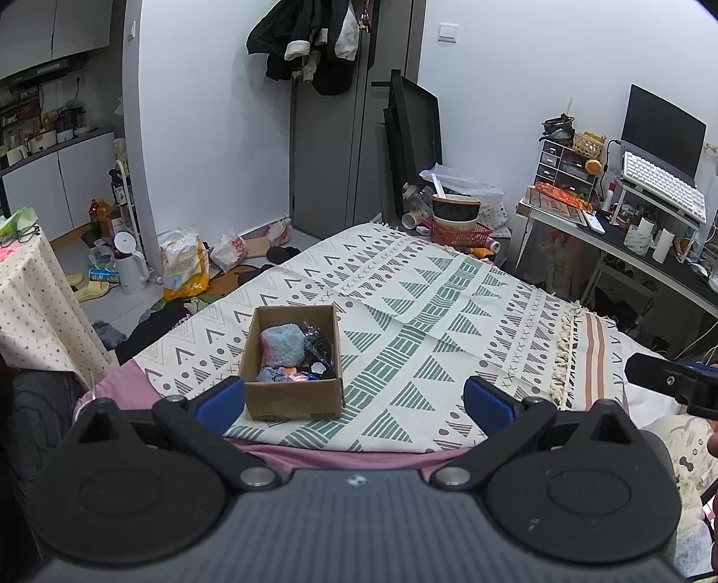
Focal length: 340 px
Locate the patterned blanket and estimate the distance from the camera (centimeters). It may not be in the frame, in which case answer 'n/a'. x=448, y=323, 72 centimetres
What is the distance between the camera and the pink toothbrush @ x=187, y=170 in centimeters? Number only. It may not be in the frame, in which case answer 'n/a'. n/a
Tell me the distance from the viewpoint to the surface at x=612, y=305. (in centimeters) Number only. 107
